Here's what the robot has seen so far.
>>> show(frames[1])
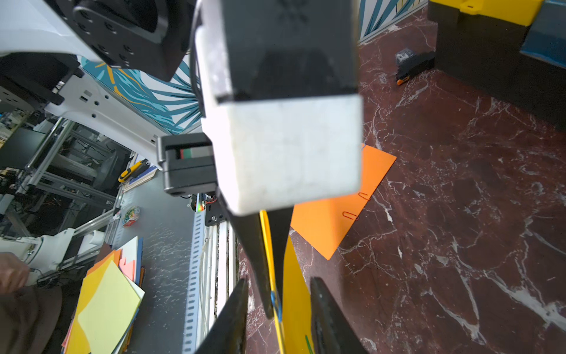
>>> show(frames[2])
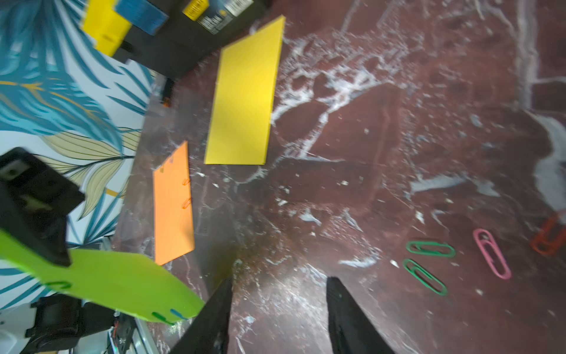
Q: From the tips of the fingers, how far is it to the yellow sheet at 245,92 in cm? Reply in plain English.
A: 29.3 cm, roughly.
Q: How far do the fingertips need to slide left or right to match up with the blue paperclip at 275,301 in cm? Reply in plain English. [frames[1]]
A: My estimate is 0.2 cm to the left.
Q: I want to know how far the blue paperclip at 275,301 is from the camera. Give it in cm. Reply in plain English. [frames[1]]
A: That's 11.7 cm.
